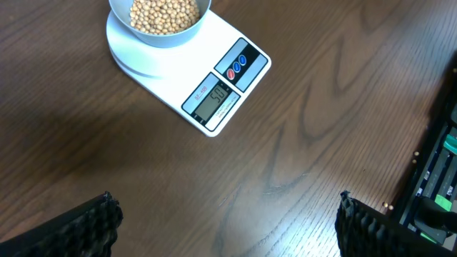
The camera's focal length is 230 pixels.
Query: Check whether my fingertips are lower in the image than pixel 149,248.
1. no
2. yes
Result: 1
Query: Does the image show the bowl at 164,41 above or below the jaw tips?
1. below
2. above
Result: 2
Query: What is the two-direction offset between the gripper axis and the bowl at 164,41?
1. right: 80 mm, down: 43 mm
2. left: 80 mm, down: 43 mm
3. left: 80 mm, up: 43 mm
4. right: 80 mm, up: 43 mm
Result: 3
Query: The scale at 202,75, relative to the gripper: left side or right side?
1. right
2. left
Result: 2
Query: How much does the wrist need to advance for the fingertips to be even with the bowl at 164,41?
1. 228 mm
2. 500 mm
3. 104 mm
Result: 1
